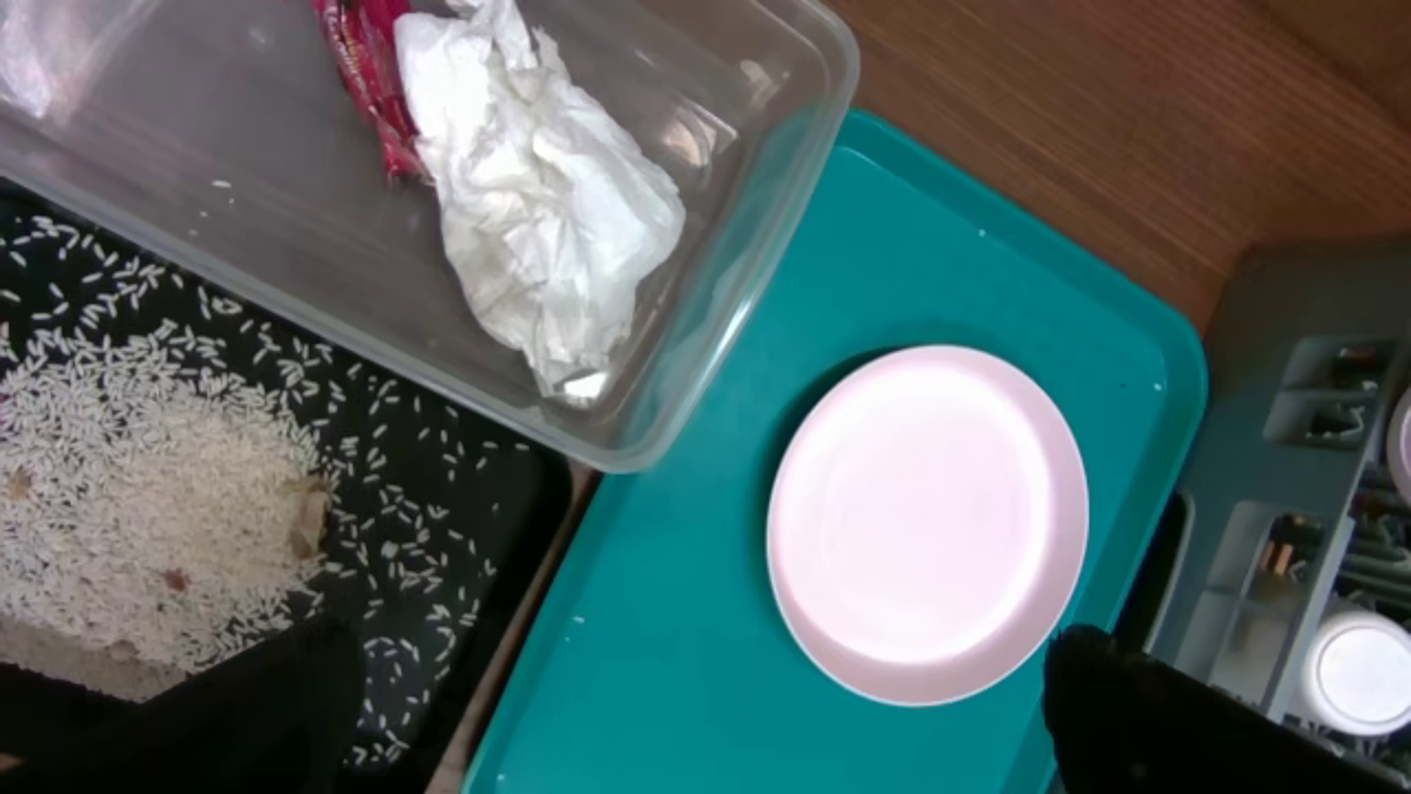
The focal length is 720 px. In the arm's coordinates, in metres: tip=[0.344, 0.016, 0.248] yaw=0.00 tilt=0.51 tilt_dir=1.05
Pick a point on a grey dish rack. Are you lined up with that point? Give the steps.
Grey dish rack: pixel (1295, 508)
Going straight down, the gripper lands at: (562, 458)
Gap right in the image ≈ 0.358 m
Gap up in the image ≈ -0.024 m
Image right, in the arm's axes = (cos(yaw), sin(yaw)) = (cos(0.00), sin(0.00)) = (1.000, 0.000)
Image up, in the arm's axes = (-sin(yaw), cos(yaw)) = (0.000, 1.000)
Move = gap right * image right + gap up * image up = 0.358 * (1.000, 0.000) + (-0.024) * (0.000, 1.000) = (0.358, -0.024) m
Target = tip + move = (0.344, 0.016) + (0.358, -0.024) = (0.702, -0.008) m
Length of the move = sqrt(0.358^2 + (-0.024)^2) = 0.359 m
Lined up (within 0.02 m)? 0.359 >= 0.02, so no
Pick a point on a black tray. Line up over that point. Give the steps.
Black tray: pixel (508, 497)
Going straight down, the gripper lands at: (562, 458)
Gap right in the image ≈ -0.025 m
Gap up in the image ≈ -0.019 m
Image right, in the arm's axes = (cos(yaw), sin(yaw)) = (cos(0.00), sin(0.00)) = (1.000, 0.000)
Image up, in the arm's axes = (-sin(yaw), cos(yaw)) = (0.000, 1.000)
Move = gap right * image right + gap up * image up = -0.025 * (1.000, 0.000) + (-0.019) * (0.000, 1.000) = (-0.025, -0.019) m
Target = tip + move = (0.344, 0.016) + (-0.025, -0.019) = (0.319, -0.003) m
Length of the move = sqrt((-0.025)^2 + (-0.019)^2) = 0.031 m
Lined up before moving (within 0.02 m)? 0.031 >= 0.02, so no
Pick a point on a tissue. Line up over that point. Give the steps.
Tissue: pixel (561, 206)
Going straight down, the gripper lands at: (562, 458)
Gap right in the image ≈ -0.004 m
Gap up in the image ≈ 0.109 m
Image right, in the arm's axes = (cos(yaw), sin(yaw)) = (cos(0.00), sin(0.00)) = (1.000, 0.000)
Image up, in the arm's axes = (-sin(yaw), cos(yaw)) = (0.000, 1.000)
Move = gap right * image right + gap up * image up = -0.004 * (1.000, 0.000) + 0.109 * (0.000, 1.000) = (-0.004, 0.109) m
Target = tip + move = (0.344, 0.016) + (-0.004, 0.109) = (0.340, 0.125) m
Length of the move = sqrt((-0.004)^2 + 0.109^2) = 0.109 m
Lined up before moving (within 0.02 m)? 0.109 >= 0.02, so no
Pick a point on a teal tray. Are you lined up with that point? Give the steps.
Teal tray: pixel (669, 695)
Going straight down, the gripper lands at: (562, 458)
Gap right in the image ≈ 0.053 m
Gap up in the image ≈ -0.121 m
Image right, in the arm's axes = (cos(yaw), sin(yaw)) = (cos(0.00), sin(0.00)) = (1.000, 0.000)
Image up, in the arm's axes = (-sin(yaw), cos(yaw)) = (0.000, 1.000)
Move = gap right * image right + gap up * image up = 0.053 * (1.000, 0.000) + (-0.121) * (0.000, 1.000) = (0.053, -0.121) m
Target = tip + move = (0.344, 0.016) + (0.053, -0.121) = (0.397, -0.105) m
Length of the move = sqrt(0.053^2 + (-0.121)^2) = 0.132 m
Lined up (within 0.02 m)? 0.132 >= 0.02, so no
